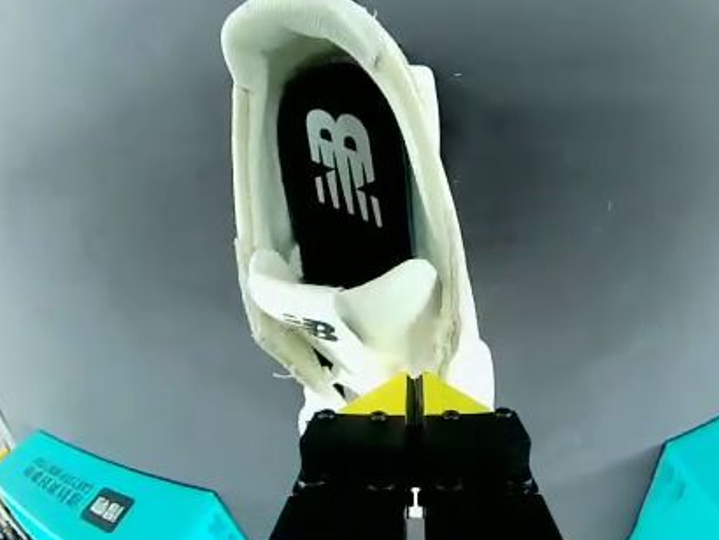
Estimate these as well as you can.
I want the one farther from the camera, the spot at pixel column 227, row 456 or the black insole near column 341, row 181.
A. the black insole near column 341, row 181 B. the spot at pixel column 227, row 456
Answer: B
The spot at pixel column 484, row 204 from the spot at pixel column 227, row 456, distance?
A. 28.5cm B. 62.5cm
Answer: A
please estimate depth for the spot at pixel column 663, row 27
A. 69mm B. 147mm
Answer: B
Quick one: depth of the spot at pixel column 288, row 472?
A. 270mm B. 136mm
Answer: A
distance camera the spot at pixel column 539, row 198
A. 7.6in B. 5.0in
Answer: A
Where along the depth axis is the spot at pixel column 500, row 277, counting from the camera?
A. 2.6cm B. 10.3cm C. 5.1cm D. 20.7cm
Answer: D
